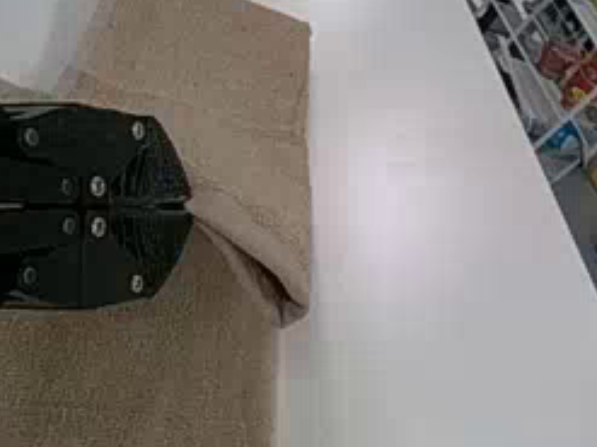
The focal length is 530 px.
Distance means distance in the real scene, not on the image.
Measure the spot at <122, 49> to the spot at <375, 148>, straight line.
About 23.4 cm
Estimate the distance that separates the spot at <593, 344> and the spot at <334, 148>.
About 29.9 cm
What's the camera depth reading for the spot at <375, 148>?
About 50.1 cm
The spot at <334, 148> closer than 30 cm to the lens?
Nope
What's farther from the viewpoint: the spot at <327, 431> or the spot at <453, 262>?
The spot at <453, 262>
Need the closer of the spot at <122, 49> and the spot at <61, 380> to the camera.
The spot at <61, 380>
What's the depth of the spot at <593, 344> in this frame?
About 45.6 cm
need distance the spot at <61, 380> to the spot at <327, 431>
About 15.2 cm
